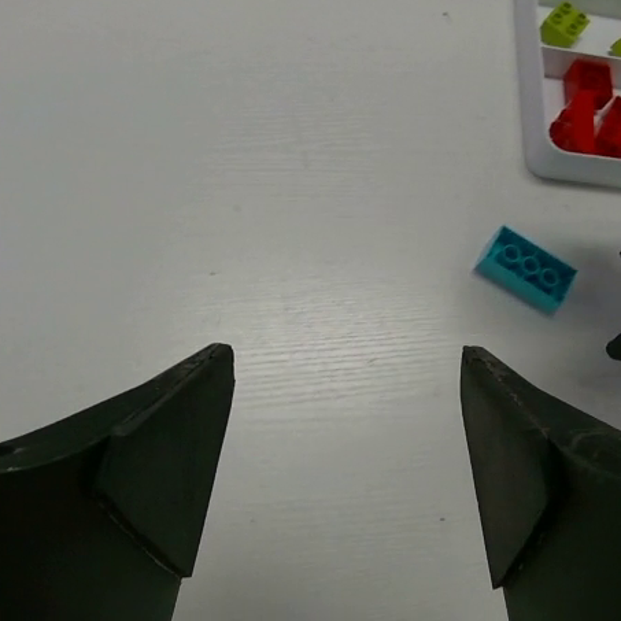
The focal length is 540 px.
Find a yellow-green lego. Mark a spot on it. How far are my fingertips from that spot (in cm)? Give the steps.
Where the fingertips would meet: at (344, 357), depth ≈ 14.9 cm
Yellow-green lego: at (564, 23), depth ≈ 46.1 cm
Forward = object depth - fingertip depth = 46.1 - 14.9 = 31.2 cm
Right of the fingertips ≈ 17.8 cm
Down from the fingertips ≈ -25.3 cm
Straight-line distance = √(forward² + right² + down²) = √(31.2² + 17.8² + (-25.3)²) = 43.9 cm
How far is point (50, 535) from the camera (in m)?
0.064
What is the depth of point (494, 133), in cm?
44.0
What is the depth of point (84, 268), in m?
0.356
